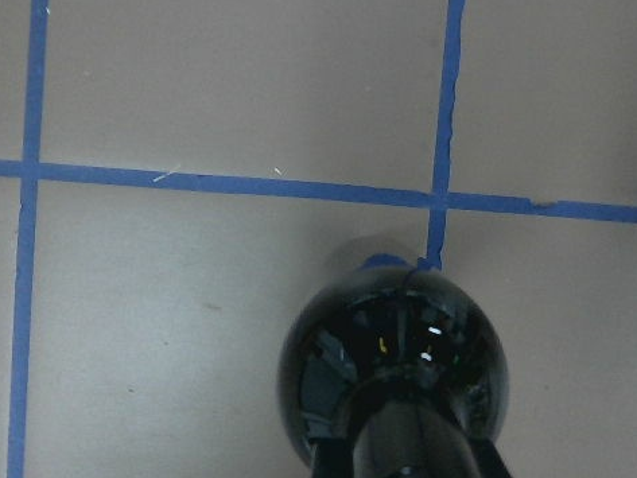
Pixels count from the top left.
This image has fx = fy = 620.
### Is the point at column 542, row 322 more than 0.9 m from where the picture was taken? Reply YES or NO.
NO

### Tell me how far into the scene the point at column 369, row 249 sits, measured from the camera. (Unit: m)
0.372

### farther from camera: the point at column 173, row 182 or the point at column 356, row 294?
point at column 173, row 182

